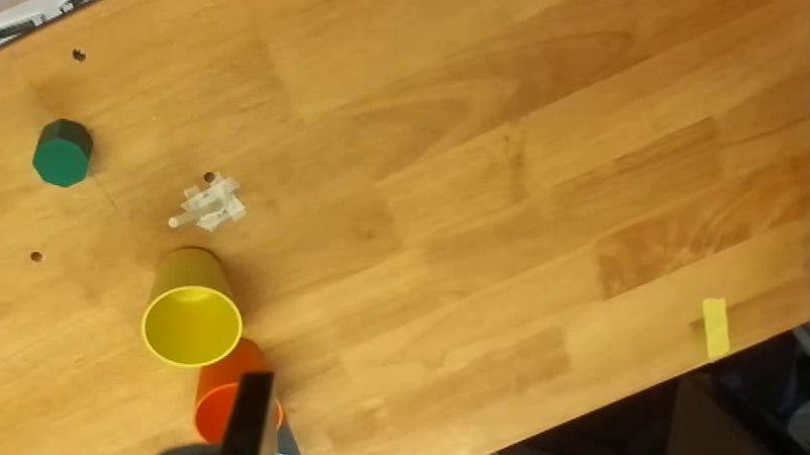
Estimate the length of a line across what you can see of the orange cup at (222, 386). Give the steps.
Physical span: about 9.1 cm
Endpoints: (196, 426), (252, 343)
Span in pixels = sqrt((252 - 196)^2 + (426 - 343)^2) = 100 px
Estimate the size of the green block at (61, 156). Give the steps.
Physical span: about 4.8 cm
Endpoints: (55, 184), (70, 122)
Span in pixels = sqrt((70 - 55)^2 + (184 - 122)^2) = 64 px
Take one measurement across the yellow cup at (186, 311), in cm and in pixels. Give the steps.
Physical span: about 9.8 cm
Endpoints: (164, 256), (207, 364)
Span in pixels = sqrt((207 - 164)^2 + (364 - 256)^2) = 116 px
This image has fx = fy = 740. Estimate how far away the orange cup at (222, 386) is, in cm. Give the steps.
Depth = focal length * physical span / span in pixels = 740 * 9.1 / 100 = 67.3 cm
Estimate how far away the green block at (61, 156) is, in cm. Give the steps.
Depth = focal length * physical span / span in pixels = 740 * 4.8 / 64 = 55.5 cm
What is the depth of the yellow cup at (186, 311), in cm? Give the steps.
Depth = focal length * physical span / span in pixels = 740 * 9.8 / 116 = 62.5 cm
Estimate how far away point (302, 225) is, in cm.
64.4
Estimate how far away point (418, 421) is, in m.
0.800
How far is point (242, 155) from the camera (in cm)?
59.8
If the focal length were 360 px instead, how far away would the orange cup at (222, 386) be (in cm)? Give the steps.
Depth = focal length * physical span / span in pixels = 360 * 9.1 / 100 = 32.8 cm
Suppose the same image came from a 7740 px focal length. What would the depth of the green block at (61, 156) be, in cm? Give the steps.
Depth = focal length * physical span / span in pixels = 7740 * 4.8 / 64 = 580.5 cm
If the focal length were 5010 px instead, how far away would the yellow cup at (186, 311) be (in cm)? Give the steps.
Depth = focal length * physical span / span in pixels = 5010 * 9.8 / 116 = 423.3 cm
